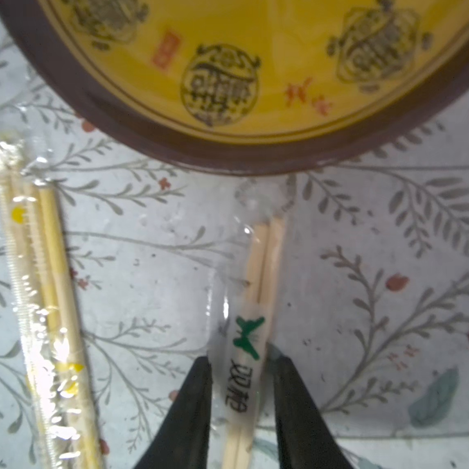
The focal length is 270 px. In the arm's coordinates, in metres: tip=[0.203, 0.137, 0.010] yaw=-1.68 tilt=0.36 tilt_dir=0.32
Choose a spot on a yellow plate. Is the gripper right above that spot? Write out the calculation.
Yellow plate: pixel (277, 42)
Spot straight below the gripper: (245, 369)
Gap right in the picture: about 0.009 m
Gap up in the picture: about 0.100 m
Picture right, in the arm's axes = (cos(yaw), sin(yaw)) = (cos(-1.68), sin(-1.68)) = (-0.109, -0.994)
Picture up, in the arm's axes = (-sin(yaw), cos(yaw)) = (0.994, -0.109)
Move = gap right * picture right + gap up * picture up = 0.009 * (-0.109, -0.994) + 0.100 * (0.994, -0.109) = (0.098, -0.020) m
Goal = tip + move = (0.203, 0.137) + (0.098, -0.020) = (0.301, 0.117) m
Distance to move = sqrt(0.098^2 + (-0.020)^2) = 0.100 m
Lined up (within 0.02 m)? 0.100 >= 0.02, so no
